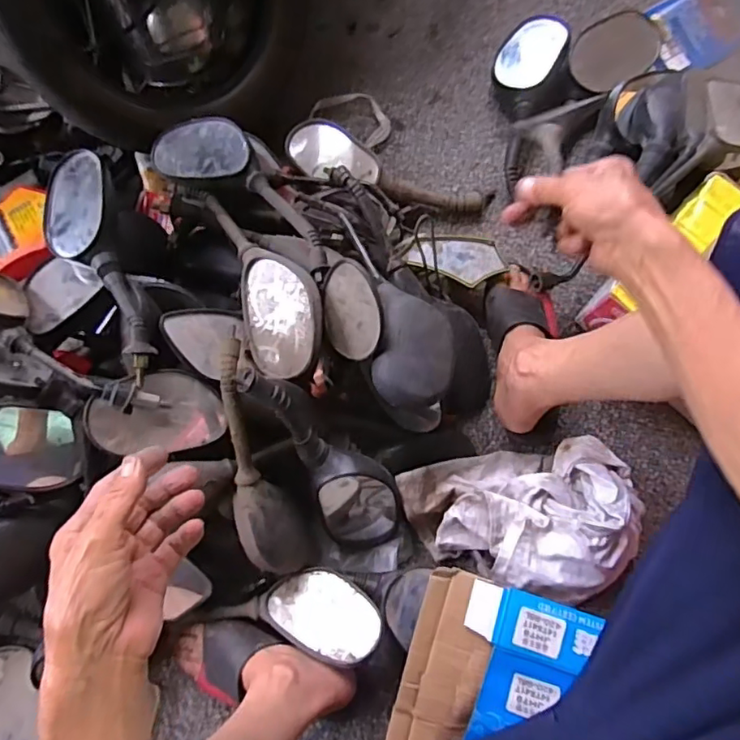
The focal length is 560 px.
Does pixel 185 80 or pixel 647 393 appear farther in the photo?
pixel 185 80

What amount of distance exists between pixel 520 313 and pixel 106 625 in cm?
56.9

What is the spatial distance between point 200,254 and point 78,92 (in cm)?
23.0

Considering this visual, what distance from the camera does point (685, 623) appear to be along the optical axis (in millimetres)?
357

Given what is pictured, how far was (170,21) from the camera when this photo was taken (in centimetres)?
82.3

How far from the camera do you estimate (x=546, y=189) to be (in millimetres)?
428

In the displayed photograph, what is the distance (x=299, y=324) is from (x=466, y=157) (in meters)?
0.392

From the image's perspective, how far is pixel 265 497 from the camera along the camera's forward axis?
0.602 metres

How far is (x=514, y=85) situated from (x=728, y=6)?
37.1cm

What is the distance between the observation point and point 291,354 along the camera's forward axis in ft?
2.015

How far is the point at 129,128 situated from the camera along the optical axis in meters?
0.701

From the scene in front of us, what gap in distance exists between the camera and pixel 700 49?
84.2cm

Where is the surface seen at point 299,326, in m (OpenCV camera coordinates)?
(-0.076, -0.047, 0.608)

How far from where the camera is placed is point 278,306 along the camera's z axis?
62.1cm

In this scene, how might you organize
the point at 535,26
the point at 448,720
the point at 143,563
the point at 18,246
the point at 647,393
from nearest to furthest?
the point at 143,563 < the point at 448,720 < the point at 647,393 < the point at 18,246 < the point at 535,26

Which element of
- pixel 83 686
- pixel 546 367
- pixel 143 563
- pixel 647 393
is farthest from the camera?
pixel 546 367

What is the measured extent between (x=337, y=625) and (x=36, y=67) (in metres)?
0.720

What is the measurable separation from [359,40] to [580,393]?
63.2cm

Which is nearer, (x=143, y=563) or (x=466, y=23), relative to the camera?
(x=143, y=563)

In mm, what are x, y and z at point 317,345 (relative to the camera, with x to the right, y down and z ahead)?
(-56, -27, 601)

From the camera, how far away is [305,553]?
26.17 inches

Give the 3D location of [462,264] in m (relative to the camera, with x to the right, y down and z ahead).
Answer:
(0.119, -0.137, 0.723)

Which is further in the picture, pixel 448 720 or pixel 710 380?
pixel 448 720
